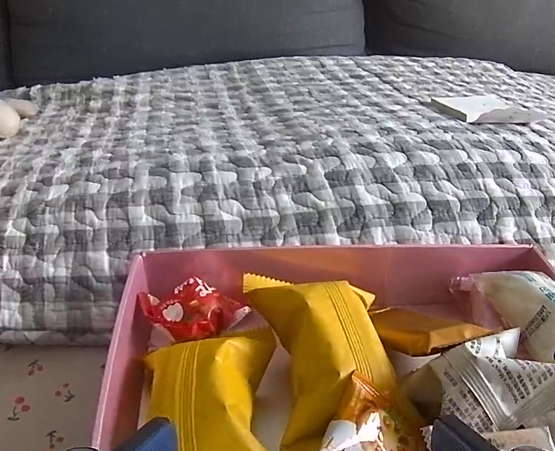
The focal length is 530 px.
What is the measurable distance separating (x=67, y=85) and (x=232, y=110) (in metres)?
0.265

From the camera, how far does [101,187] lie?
36.8cm

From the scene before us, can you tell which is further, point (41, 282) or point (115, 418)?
point (41, 282)

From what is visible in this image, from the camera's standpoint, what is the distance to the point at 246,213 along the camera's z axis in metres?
0.351

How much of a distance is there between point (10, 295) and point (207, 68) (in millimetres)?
502

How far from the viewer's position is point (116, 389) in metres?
0.219

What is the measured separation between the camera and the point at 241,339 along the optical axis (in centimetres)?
25.1

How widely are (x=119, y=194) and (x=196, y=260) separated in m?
0.099

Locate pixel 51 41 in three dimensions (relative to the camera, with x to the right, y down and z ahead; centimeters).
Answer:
(-33.7, -28.3, 70.5)

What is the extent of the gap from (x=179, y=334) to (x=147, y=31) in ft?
1.944

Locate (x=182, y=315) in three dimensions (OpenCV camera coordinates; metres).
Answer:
(-0.049, 0.046, 0.268)

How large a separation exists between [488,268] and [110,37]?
2.054 ft

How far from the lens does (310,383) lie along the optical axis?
225 mm

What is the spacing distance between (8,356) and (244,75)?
0.490m

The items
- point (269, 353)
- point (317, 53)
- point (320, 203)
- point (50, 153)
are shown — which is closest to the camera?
point (269, 353)

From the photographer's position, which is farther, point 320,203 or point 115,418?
point 320,203

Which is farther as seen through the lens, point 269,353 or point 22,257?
point 22,257

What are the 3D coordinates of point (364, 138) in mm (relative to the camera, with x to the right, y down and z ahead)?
(68, -70, 412)

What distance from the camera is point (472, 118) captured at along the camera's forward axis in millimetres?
457

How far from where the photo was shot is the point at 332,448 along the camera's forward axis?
7.17 inches

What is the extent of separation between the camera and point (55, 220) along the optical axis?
345 millimetres

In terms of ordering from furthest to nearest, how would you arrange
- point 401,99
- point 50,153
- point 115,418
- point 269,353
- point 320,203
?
point 401,99 > point 50,153 > point 320,203 > point 269,353 > point 115,418

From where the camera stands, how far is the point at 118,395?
220 millimetres
